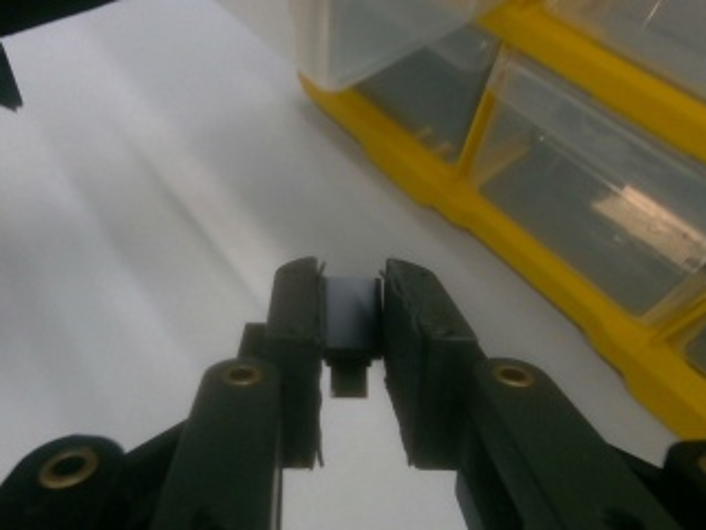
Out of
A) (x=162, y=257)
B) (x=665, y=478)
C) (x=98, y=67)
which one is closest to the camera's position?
(x=665, y=478)

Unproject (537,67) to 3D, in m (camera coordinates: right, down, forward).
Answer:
(0.072, -0.078, 0.196)

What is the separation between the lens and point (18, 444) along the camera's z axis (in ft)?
0.65

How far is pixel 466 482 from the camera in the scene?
0.07 meters

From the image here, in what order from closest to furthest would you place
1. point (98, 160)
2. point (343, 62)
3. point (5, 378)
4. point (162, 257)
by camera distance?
point (343, 62)
point (5, 378)
point (162, 257)
point (98, 160)

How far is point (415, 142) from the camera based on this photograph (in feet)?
0.94

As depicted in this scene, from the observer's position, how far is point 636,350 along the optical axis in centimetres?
22.6

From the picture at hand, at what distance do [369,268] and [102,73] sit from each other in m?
0.25

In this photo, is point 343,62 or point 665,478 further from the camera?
point 343,62

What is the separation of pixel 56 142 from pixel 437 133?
241mm

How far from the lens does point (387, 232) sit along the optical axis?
0.28 m

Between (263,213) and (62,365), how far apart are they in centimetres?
13.2

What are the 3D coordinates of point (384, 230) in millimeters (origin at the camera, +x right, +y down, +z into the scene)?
(18, -20, 279)

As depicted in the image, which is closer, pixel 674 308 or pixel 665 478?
pixel 665 478

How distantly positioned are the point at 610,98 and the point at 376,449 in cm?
16.6

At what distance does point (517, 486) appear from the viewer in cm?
5.6

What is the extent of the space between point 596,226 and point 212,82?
10.38 inches

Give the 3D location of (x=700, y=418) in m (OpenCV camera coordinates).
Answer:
(0.145, 0.064, 0.215)

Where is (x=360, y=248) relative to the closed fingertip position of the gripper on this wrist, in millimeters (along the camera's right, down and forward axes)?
(6, -16, 157)

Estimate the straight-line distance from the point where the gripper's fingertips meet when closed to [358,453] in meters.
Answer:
0.12

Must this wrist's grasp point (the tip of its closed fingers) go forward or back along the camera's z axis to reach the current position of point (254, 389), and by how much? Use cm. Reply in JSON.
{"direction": "back", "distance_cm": 4.9}

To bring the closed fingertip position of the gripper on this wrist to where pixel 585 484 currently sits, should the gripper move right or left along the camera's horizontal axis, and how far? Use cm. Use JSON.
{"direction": "right", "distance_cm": 2.6}

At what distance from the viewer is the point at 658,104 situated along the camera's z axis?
0.17m

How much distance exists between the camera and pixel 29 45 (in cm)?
34.6

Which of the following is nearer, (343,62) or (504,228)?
(343,62)

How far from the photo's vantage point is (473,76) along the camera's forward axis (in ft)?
0.76

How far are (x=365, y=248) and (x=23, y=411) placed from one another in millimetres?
186
